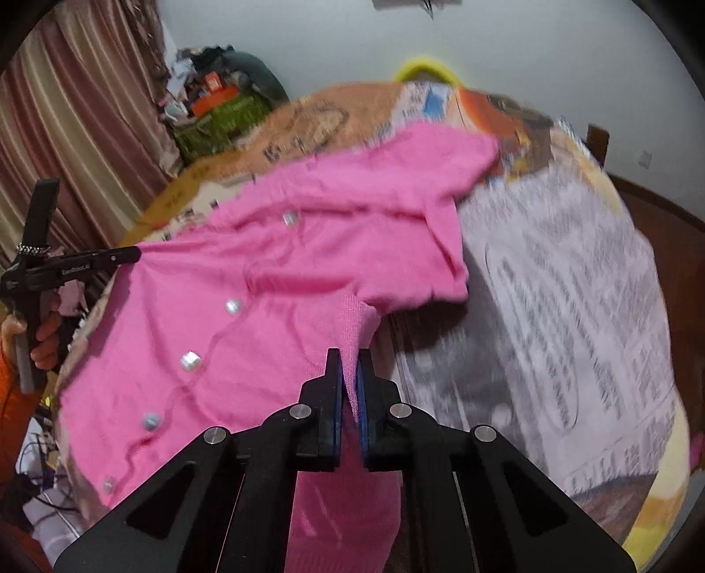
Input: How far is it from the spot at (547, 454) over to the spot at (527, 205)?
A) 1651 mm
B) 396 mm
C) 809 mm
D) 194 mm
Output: D)
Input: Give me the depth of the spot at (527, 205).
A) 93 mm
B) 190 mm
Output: B)
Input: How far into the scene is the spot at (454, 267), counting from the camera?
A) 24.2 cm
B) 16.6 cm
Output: B)
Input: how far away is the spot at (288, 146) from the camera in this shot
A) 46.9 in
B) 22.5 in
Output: B)
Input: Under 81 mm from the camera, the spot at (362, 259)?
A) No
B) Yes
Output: A)
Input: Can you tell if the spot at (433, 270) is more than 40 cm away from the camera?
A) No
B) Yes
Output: A)
